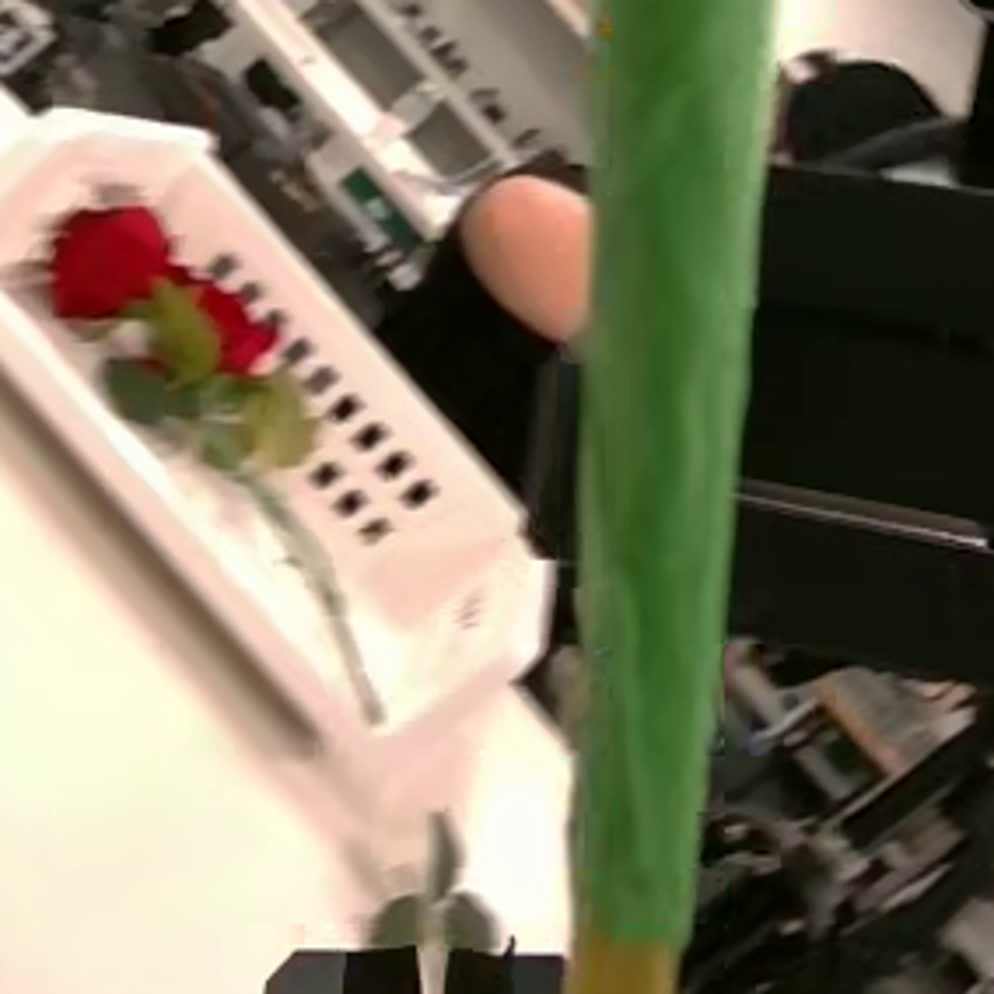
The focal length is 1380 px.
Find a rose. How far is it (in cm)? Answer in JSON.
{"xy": [96, 264], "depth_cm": 77.4}
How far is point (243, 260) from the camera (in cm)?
91.6
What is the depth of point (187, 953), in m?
0.499
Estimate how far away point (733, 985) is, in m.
1.017
